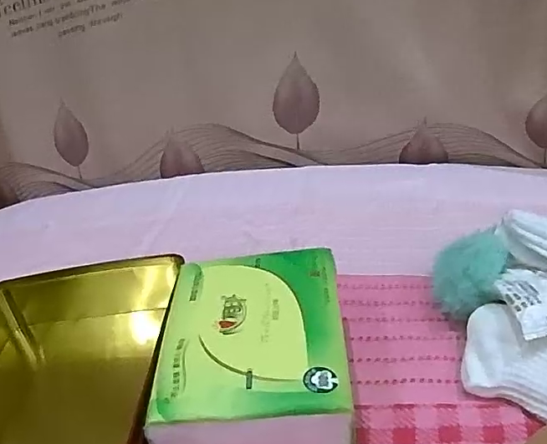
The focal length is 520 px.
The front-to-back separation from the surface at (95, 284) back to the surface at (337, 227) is 8.2 centimetres.
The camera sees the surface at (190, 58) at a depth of 56.8 centimetres.
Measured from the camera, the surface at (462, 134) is 54.8 centimetres away.
